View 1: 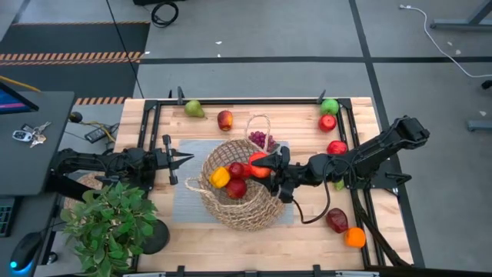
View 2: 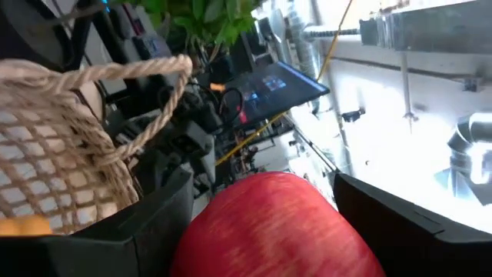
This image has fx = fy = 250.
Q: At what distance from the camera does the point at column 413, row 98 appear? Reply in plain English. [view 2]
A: Its depth is about 294.8 centimetres.
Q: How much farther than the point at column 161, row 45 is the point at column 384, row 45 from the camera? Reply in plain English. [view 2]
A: Roughly 163.0 centimetres farther from the camera.
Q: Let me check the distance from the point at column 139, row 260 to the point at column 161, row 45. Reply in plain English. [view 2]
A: About 125.9 centimetres apart.
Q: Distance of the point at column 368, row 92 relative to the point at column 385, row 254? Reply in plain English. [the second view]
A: They're about 414.9 centimetres apart.
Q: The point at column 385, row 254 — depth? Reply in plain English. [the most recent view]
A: The depth is 7.5 centimetres.
